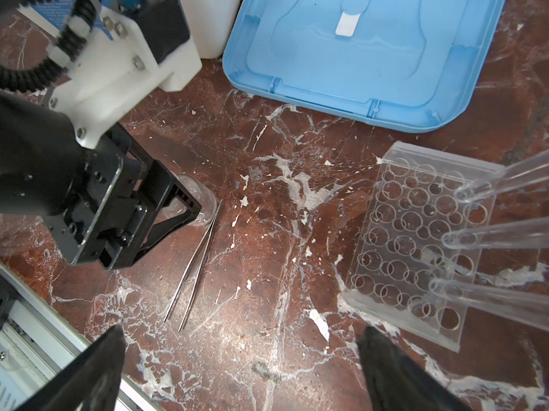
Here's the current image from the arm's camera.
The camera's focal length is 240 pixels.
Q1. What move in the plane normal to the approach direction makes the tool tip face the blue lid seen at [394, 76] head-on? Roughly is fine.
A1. 6 in right; 3 in up.

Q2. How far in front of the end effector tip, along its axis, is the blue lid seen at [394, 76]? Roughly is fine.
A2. About 8 in.

